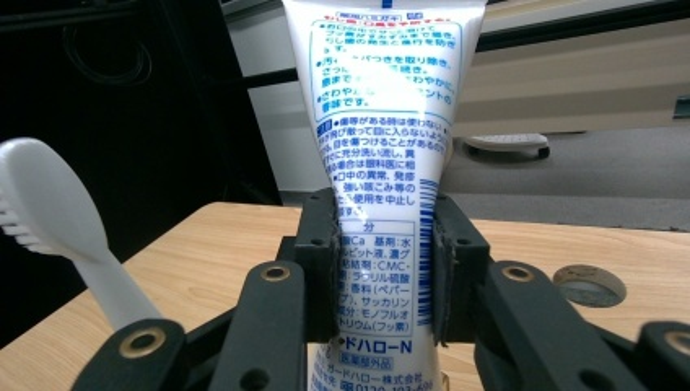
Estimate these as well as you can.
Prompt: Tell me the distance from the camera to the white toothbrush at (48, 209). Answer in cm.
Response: 6.4 cm

